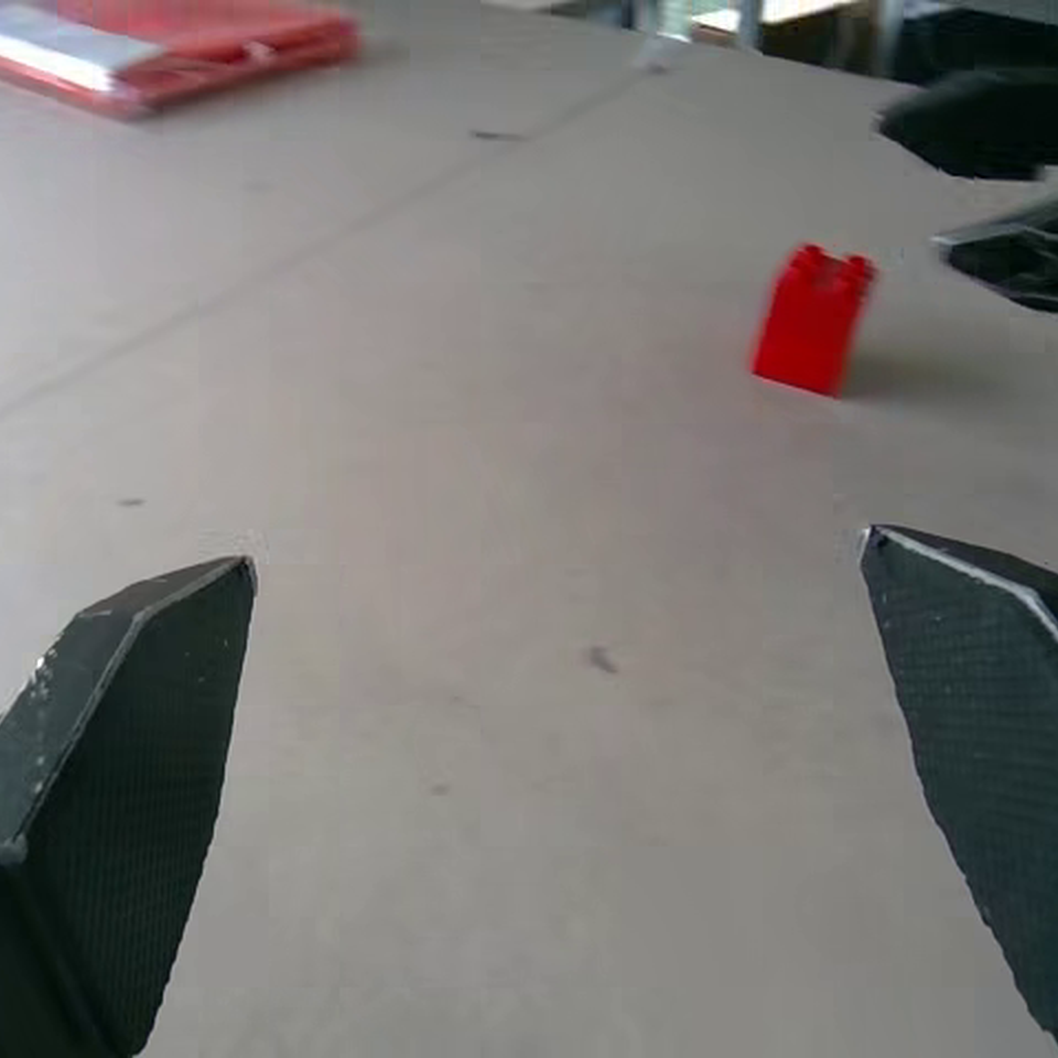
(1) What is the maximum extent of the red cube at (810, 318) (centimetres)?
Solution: 4.8 centimetres
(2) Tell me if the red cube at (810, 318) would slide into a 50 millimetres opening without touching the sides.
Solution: Yes
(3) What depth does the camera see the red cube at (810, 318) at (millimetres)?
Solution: 300 millimetres
